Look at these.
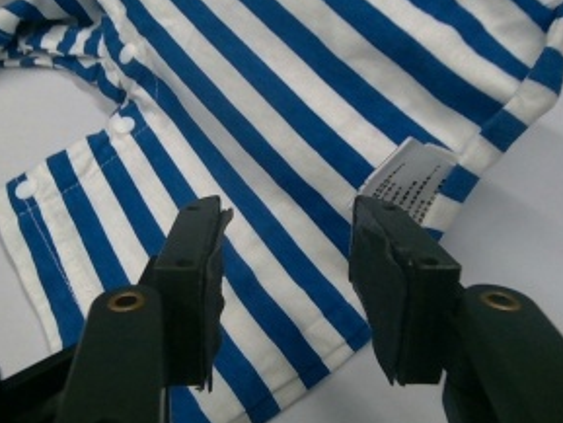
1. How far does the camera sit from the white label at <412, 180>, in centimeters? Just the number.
12.2
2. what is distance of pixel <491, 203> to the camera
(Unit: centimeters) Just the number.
16.0
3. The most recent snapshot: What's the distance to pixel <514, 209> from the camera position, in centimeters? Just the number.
15.8
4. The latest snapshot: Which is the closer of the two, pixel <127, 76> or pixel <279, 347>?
pixel <279, 347>
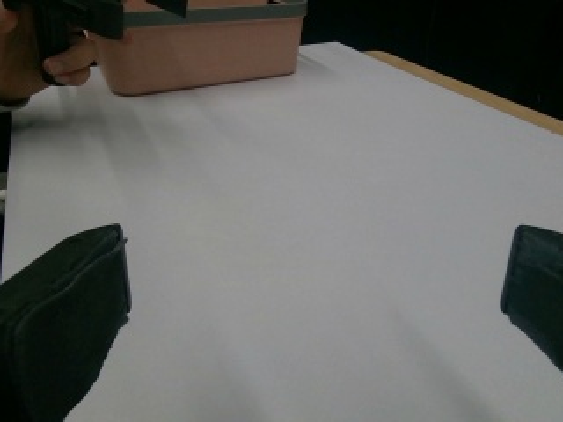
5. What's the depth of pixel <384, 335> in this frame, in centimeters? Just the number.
19.4
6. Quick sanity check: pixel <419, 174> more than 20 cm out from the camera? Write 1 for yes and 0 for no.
1
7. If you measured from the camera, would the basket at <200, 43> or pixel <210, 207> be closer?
pixel <210, 207>
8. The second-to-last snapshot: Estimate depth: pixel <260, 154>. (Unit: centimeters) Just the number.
16.0
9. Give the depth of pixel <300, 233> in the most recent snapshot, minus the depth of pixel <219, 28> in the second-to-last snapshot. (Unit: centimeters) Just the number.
9.2
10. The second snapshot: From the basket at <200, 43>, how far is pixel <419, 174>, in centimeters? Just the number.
28.6
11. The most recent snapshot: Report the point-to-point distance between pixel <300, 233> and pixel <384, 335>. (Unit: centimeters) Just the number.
8.9
